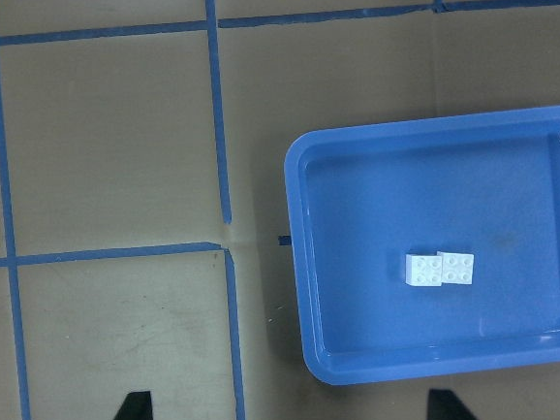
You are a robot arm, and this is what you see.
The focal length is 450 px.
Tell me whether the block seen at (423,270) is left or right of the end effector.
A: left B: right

B

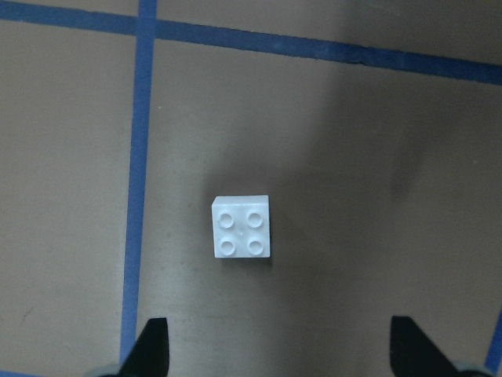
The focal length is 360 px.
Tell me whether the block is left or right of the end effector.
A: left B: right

A

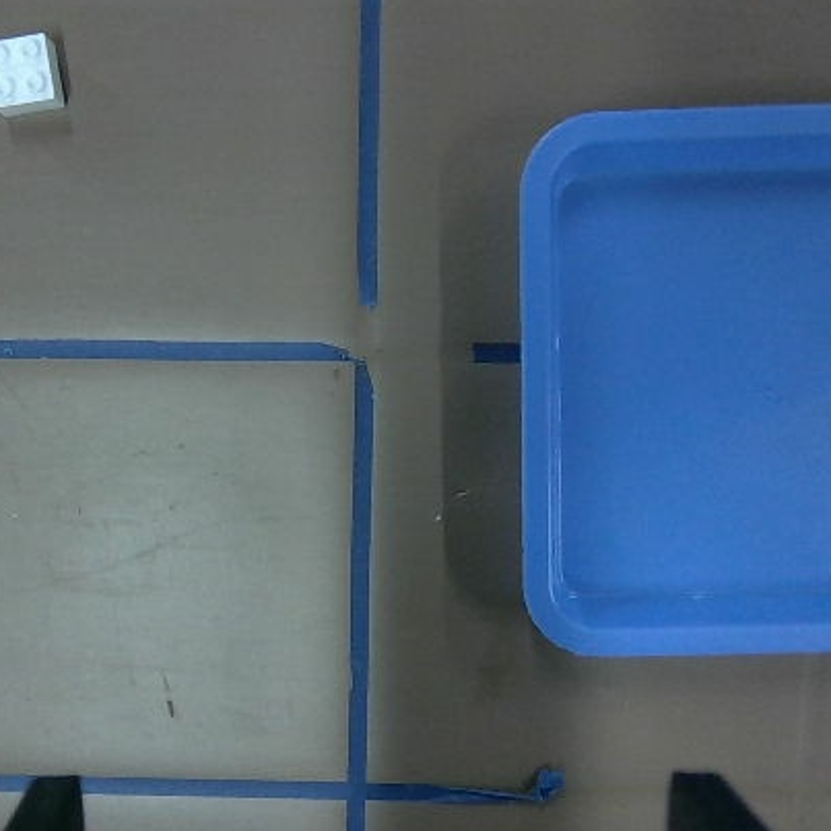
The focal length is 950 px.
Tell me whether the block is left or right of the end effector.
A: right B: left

B

